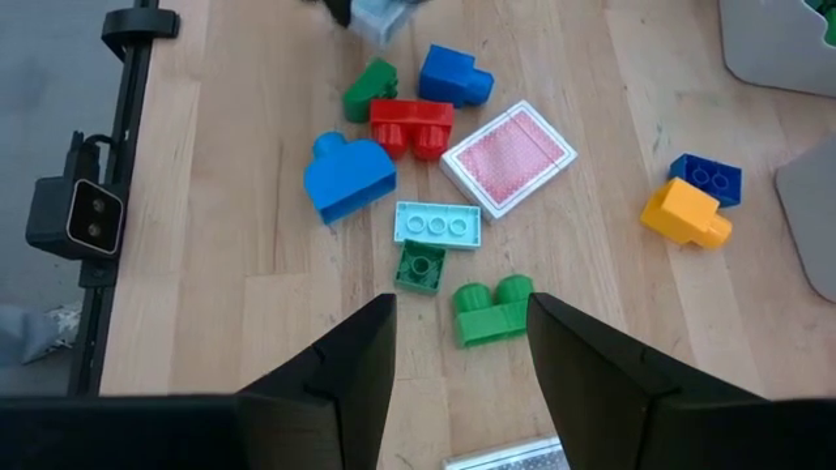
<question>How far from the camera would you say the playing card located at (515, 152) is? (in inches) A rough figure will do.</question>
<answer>The playing card located at (515, 152) has a depth from the camera of 13 inches.</answer>
